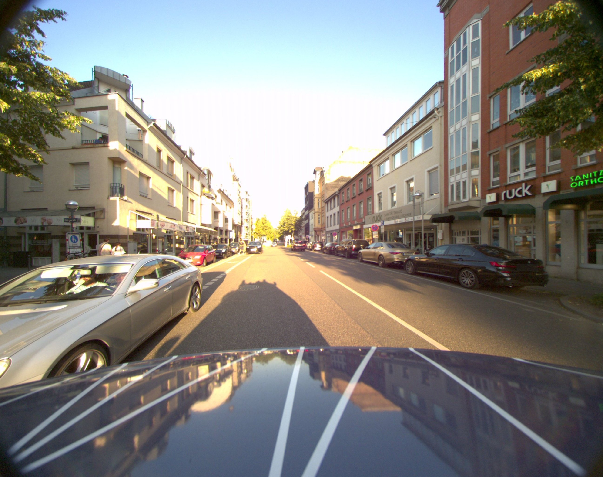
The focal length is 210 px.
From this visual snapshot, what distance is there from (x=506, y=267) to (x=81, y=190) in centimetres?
2128

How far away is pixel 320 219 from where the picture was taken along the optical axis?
48.4 meters

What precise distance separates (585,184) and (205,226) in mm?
32152

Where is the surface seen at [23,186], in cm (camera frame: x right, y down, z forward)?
(-524, -101, 397)

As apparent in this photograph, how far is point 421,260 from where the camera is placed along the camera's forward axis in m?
8.80

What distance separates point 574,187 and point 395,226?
10683 mm

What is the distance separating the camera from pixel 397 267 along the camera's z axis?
1310 centimetres

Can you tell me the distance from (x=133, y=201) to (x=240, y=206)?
39038 millimetres

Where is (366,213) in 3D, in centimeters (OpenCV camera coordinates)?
(741, -321, 2476)

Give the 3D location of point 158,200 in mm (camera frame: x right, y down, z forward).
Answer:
(-11665, -3248, 17130)

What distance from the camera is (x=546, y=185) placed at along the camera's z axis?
830cm

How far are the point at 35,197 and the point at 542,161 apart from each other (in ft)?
88.0

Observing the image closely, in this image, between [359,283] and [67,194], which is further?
[67,194]

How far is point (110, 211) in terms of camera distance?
41.7ft

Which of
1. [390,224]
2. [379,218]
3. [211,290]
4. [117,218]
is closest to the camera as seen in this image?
[211,290]

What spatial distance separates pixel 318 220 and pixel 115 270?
45.8 metres

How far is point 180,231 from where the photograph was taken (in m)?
18.1

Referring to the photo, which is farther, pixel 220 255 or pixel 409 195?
pixel 220 255

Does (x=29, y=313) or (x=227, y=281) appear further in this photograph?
(x=227, y=281)

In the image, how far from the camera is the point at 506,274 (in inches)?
230

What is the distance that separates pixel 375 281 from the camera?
826 cm

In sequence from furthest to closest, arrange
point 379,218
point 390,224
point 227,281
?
1. point 379,218
2. point 390,224
3. point 227,281

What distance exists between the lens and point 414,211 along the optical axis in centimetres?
1337
